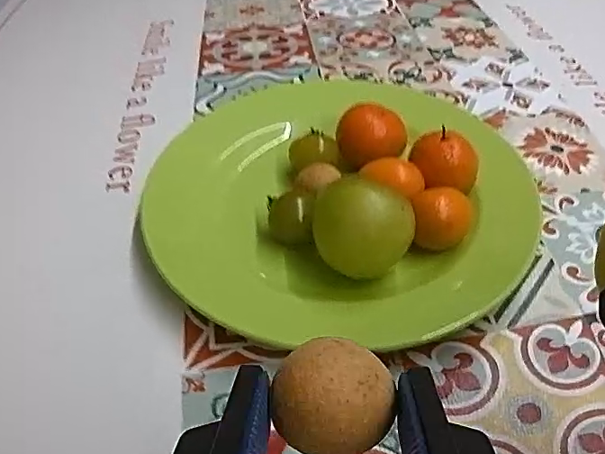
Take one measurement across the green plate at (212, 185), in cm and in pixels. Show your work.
True span ≈ 21.5 cm
Opposite edges: (139, 210), (540, 218)
Apparent span = √((540 − 139)² + (218 − 210)²) = 401 px
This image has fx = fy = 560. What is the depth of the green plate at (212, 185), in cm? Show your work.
Depth = focal length × true span ÷ apparent span = 560 × 21.5 ÷ 401 = 30.0 cm
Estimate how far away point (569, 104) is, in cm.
41.1
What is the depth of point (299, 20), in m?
0.511
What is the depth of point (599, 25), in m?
0.543
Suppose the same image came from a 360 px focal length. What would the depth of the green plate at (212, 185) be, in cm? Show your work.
Depth = focal length × true span ÷ apparent span = 360 × 21.5 ÷ 401 = 19.3 cm
